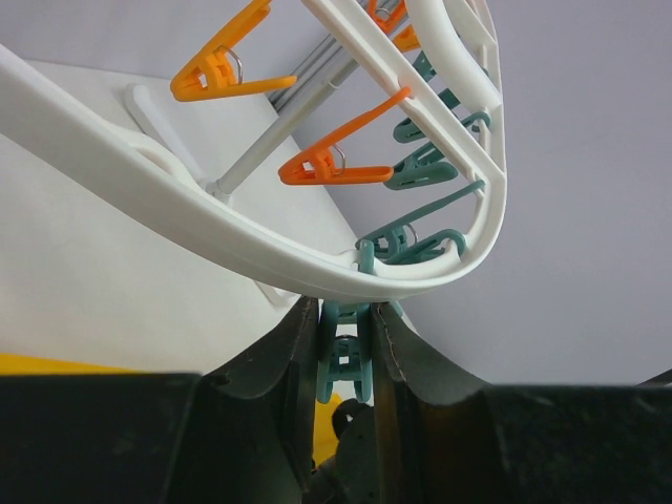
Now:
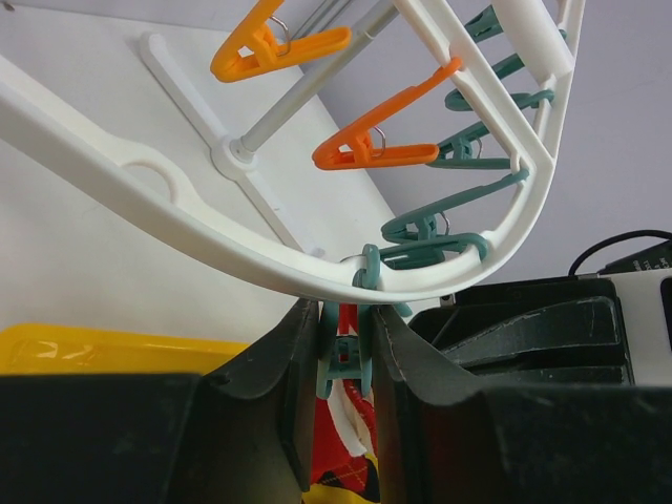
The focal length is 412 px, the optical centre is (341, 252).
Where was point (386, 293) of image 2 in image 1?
moved
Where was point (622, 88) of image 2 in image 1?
[575, 137]
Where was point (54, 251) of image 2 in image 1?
[21, 281]
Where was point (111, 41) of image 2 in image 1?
[97, 90]
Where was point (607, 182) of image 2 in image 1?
[570, 223]
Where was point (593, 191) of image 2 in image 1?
[559, 232]
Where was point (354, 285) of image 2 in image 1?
moved
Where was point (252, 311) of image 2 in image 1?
[222, 347]
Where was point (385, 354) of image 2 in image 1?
on the gripper
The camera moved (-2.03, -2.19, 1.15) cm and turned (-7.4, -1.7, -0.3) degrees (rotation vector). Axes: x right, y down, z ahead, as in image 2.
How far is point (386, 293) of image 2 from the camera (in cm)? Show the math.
In image 1: it moved, so can't triangulate
Estimated depth ≈ 11.5 cm
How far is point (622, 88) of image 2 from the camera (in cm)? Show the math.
In image 1: (575, 137)
Lens distortion: small
Without the rotation = (575, 137) rotated by (7.4, 1.7, 0.3) degrees = (604, 76)
Parallax in x = 604 − 622 = -18 px
Pixels from centre = 604 − 341 = 263 px
Depth = (focal length × move right − pixels from centre × move ahead) / parallax = (412 × (-2.03) − 263 × 1.15) / (-18) = (-836.36 − 302.45) / (-18) = -1138.81 / (-18) = 63.3 cm
